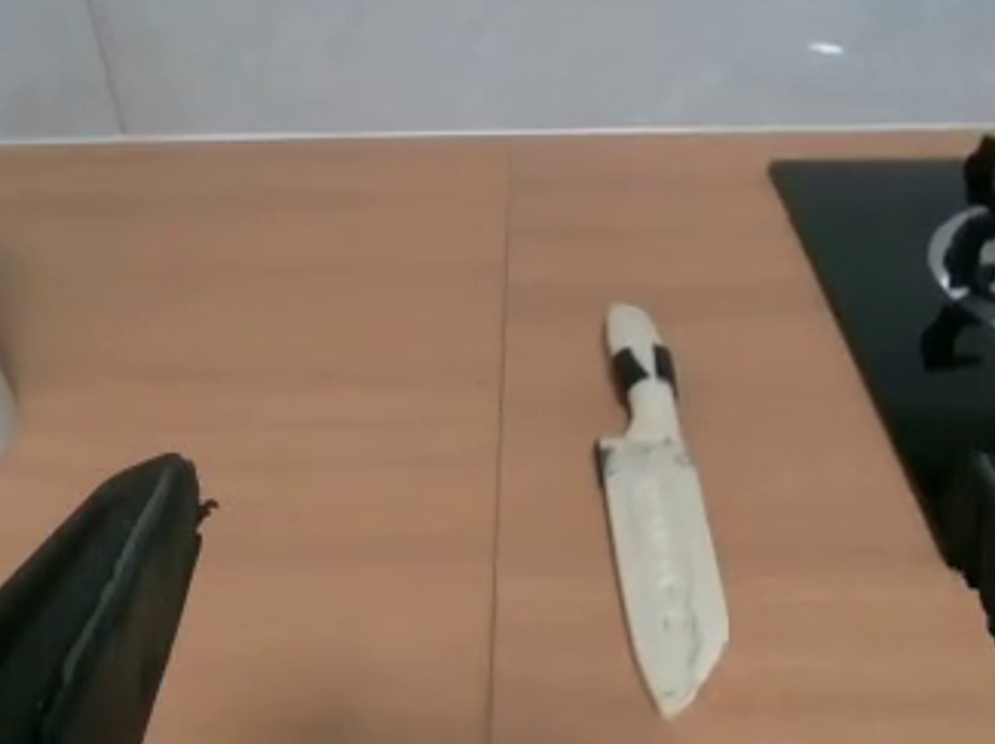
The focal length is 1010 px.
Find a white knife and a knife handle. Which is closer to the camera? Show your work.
White knife: pixel (662, 537), depth ≈ 43.1 cm
Knife handle: pixel (641, 356), depth ≈ 51.8 cm
Comparison: 43.1 < 51.8
Answer: white knife
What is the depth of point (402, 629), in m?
0.414
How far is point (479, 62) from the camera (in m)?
0.774
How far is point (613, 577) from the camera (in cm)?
42.7
